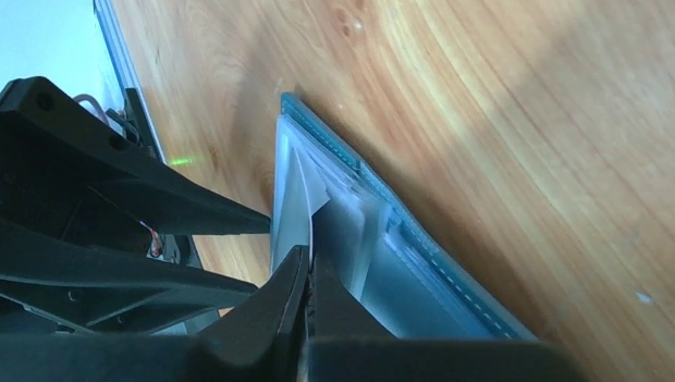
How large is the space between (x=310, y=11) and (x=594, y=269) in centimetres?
12.5

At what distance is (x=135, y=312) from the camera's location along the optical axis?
214 millimetres

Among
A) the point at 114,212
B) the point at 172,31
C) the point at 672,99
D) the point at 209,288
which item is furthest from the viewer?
the point at 172,31

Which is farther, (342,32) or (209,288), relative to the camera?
(209,288)

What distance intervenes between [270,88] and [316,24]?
4.9cm

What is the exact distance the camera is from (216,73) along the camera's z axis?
26.5 centimetres

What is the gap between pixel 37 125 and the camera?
188 millimetres

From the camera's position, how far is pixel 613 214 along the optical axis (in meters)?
0.090

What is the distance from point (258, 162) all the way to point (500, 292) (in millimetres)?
147

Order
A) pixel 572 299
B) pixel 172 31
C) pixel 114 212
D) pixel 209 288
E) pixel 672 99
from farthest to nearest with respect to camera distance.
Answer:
pixel 172 31 > pixel 114 212 > pixel 209 288 > pixel 572 299 > pixel 672 99

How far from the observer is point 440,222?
5.16 inches

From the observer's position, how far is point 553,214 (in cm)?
10.1

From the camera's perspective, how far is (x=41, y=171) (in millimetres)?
199

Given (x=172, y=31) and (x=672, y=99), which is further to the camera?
(x=172, y=31)

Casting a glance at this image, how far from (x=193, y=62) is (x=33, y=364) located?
28.8 centimetres

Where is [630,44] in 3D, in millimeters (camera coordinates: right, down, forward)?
(51, -26, 82)

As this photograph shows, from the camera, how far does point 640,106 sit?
0.083 metres

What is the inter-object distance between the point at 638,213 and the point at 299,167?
102 mm

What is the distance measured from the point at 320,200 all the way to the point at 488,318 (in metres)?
0.063

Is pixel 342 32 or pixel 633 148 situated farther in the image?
pixel 342 32

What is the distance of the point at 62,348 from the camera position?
33 mm

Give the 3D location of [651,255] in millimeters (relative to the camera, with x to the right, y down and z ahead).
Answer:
(57, 12, 85)

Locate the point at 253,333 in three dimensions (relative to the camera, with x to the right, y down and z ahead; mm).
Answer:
(-14, 24, 77)
